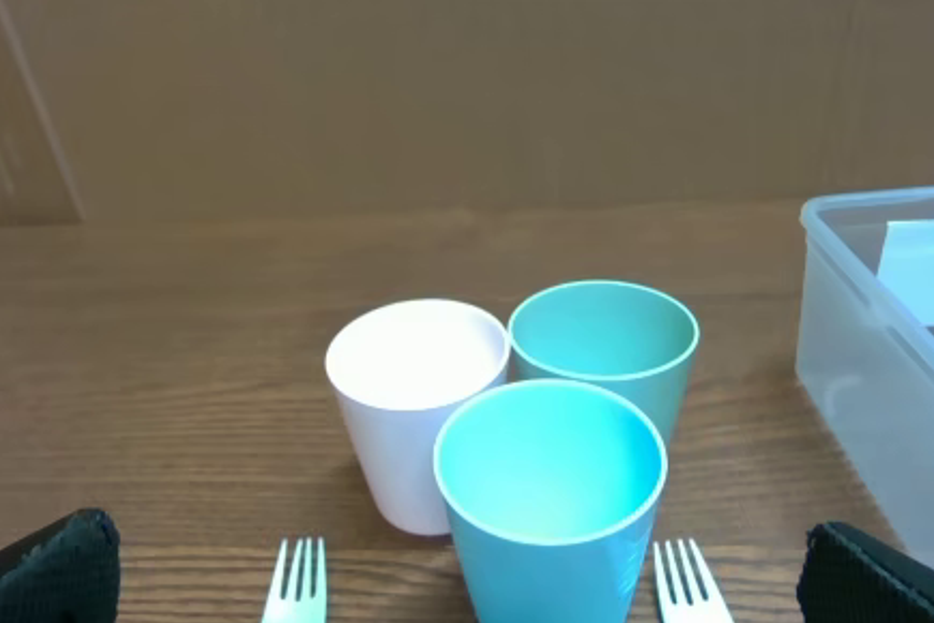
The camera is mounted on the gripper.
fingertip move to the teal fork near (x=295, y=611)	left: 67 millimeters; down: 159 millimeters; forward: 121 millimeters
